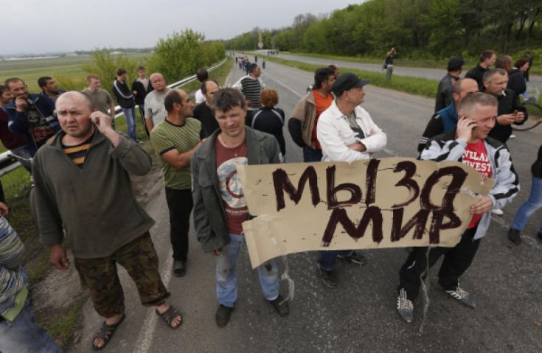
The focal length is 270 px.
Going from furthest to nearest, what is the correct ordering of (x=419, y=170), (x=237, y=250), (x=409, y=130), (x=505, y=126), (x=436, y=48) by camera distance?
1. (x=436, y=48)
2. (x=409, y=130)
3. (x=505, y=126)
4. (x=237, y=250)
5. (x=419, y=170)

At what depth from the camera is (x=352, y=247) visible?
224cm

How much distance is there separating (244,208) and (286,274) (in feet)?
2.44

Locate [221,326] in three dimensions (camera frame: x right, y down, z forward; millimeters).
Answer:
(-458, 1387, 2473)

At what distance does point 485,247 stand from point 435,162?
2171 millimetres

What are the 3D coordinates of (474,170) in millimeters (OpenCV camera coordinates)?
(1436, -42, 1883)

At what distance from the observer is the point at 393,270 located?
9.93ft

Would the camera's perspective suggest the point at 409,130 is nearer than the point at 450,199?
No

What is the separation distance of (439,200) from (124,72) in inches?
354

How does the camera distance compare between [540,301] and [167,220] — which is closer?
[540,301]

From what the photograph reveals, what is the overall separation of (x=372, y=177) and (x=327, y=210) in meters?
0.42

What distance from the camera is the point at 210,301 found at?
9.07 ft

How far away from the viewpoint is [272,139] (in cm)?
220

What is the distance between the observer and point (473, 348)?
214cm

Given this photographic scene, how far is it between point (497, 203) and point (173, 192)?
3.01 m

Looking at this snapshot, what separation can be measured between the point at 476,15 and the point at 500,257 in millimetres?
45789

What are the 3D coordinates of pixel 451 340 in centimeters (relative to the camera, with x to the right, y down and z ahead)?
(150, 137, 222)

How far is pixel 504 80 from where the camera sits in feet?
10.5

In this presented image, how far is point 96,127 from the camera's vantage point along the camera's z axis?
201 cm

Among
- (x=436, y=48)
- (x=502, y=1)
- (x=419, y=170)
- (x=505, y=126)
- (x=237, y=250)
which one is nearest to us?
(x=419, y=170)

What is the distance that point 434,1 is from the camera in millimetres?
38250

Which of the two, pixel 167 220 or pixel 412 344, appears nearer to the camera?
pixel 412 344

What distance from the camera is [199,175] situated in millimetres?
2102
